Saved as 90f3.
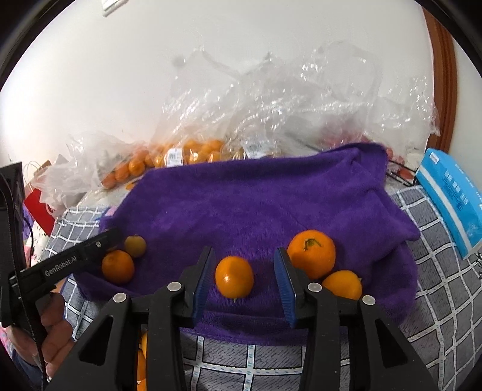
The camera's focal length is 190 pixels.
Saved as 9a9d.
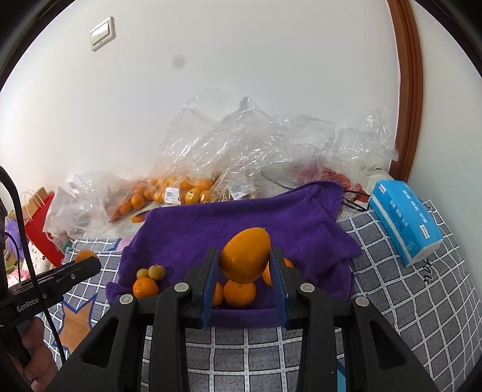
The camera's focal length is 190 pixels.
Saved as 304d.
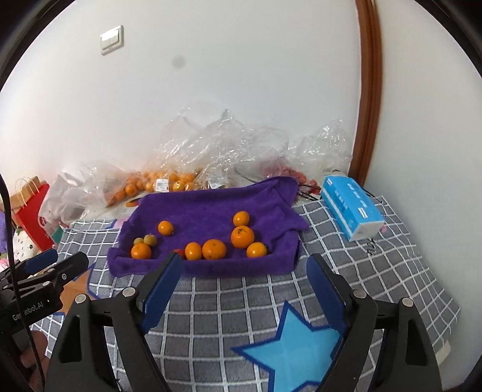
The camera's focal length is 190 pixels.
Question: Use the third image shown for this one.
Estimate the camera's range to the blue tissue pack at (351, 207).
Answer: about 32.4 cm

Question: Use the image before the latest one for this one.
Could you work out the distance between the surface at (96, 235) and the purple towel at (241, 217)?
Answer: about 38.7 cm

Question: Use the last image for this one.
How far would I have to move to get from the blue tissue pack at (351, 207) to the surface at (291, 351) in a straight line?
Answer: about 28.0 cm

